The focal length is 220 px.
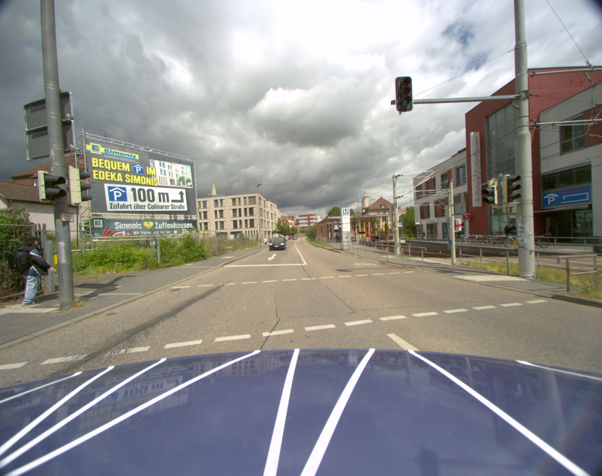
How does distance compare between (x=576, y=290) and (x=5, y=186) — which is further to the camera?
(x=5, y=186)

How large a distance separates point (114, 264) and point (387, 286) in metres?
13.1

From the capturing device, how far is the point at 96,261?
35.5 ft

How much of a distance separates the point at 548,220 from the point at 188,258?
34.9 m

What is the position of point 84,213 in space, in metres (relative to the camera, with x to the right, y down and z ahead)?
(-26.40, -2.97, 26.63)

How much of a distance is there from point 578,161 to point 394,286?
2398 centimetres

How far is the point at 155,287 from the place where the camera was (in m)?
7.59

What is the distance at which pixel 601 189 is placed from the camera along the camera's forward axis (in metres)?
17.3

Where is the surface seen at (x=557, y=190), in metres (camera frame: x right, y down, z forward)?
(22.78, -4.22, 20.17)

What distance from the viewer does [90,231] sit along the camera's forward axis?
26428mm

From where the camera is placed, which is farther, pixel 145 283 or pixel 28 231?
pixel 145 283

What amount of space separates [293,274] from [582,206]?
2516 cm

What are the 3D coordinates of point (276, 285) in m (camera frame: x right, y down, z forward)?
(-0.85, 1.63, 7.63)

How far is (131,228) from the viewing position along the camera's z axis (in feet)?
44.2

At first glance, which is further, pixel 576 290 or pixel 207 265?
pixel 207 265

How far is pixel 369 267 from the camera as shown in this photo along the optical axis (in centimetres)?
1150

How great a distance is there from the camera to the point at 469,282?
7.35m

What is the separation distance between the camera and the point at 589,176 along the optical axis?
18.0 meters

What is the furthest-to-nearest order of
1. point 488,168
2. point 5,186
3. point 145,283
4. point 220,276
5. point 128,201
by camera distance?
point 488,168 > point 5,186 > point 128,201 > point 220,276 > point 145,283

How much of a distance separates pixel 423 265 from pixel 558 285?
16.4 feet

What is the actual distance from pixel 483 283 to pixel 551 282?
72.5 inches

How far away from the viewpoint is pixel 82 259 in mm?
11258

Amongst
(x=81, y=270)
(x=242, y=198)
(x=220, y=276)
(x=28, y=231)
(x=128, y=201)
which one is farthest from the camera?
(x=242, y=198)
